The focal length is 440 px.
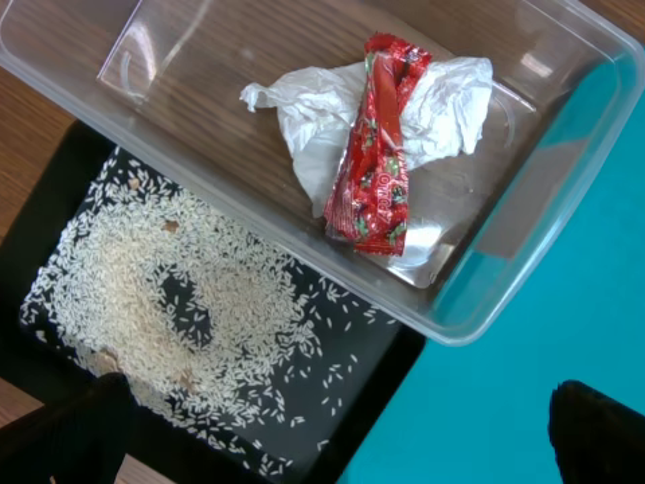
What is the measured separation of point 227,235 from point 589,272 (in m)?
0.27

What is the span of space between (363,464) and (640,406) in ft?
0.70

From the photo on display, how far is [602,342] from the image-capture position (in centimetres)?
31.2

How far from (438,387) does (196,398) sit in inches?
7.08

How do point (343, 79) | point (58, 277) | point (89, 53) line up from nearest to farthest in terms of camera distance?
point (343, 79) < point (89, 53) < point (58, 277)

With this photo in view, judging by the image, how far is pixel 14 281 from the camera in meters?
0.32

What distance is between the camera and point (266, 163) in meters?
0.32

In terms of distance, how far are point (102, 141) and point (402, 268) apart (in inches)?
9.11

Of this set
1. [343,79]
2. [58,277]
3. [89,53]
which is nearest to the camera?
[343,79]

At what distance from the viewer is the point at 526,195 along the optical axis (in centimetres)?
26.3

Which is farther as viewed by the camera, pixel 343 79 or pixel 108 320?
pixel 108 320

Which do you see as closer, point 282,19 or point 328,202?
point 328,202

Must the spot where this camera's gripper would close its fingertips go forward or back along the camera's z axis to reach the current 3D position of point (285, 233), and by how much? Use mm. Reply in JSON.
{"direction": "forward", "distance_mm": 140}

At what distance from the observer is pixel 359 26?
0.31 metres

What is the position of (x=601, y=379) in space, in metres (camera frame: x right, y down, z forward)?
(0.209, 0.103, 0.313)

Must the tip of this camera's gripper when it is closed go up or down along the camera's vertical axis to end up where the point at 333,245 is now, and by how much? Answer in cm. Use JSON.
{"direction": "up", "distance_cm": 3.2}

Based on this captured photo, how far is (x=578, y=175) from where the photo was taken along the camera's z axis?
8.54 inches

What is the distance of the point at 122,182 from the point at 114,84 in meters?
0.07

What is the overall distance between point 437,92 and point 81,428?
25.2 centimetres

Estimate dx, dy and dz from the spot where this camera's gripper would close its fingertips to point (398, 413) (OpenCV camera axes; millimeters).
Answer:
(53, 93, 226)

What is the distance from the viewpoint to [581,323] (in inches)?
12.31

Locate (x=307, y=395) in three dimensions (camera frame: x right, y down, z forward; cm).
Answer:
(-1.1, 11.4, 32.4)

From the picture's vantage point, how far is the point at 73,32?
28.4 centimetres

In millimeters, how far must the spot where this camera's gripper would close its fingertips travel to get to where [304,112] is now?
205

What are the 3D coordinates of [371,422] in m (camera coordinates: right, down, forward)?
(0.035, 0.129, 0.309)

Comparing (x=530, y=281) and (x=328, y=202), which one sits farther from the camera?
(x=530, y=281)

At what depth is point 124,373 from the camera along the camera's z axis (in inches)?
12.99
